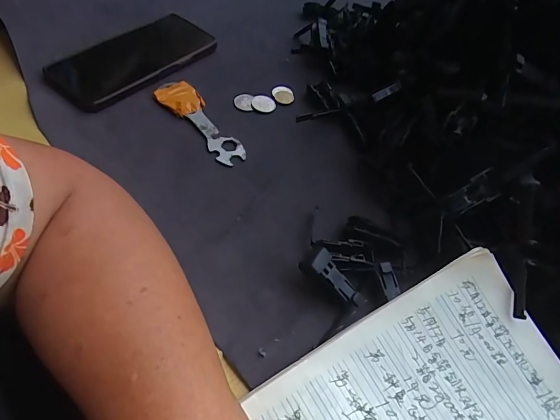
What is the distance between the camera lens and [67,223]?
8.18 inches

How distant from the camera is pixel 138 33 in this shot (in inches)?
16.74

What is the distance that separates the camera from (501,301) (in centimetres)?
24.9

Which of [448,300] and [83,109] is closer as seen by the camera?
[448,300]

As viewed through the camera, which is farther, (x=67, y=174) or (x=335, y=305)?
(x=335, y=305)

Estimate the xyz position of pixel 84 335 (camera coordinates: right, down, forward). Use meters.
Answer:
(-0.094, 0.061, 0.185)

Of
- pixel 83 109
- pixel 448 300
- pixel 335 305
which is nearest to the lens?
pixel 448 300

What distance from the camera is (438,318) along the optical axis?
24.7cm

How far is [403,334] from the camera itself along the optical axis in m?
0.244

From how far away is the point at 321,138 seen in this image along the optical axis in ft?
1.198

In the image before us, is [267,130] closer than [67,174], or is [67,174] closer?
[67,174]

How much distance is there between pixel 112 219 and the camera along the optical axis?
219 mm

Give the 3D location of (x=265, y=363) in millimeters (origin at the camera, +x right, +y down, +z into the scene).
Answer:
(-9, 97, 244)

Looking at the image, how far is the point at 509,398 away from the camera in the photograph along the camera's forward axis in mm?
236

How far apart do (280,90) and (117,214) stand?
0.243 metres

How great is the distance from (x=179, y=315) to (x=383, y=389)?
0.130m

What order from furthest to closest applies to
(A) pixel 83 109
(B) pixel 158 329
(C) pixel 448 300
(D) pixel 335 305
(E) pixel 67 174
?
(A) pixel 83 109 → (D) pixel 335 305 → (C) pixel 448 300 → (E) pixel 67 174 → (B) pixel 158 329

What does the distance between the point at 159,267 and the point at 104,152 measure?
160mm

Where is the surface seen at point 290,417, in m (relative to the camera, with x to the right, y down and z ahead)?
(0.006, 0.118, 0.220)

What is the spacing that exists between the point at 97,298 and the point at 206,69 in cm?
31.6

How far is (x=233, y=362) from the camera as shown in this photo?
242 mm

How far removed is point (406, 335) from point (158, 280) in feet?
0.512

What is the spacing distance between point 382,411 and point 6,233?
226 mm
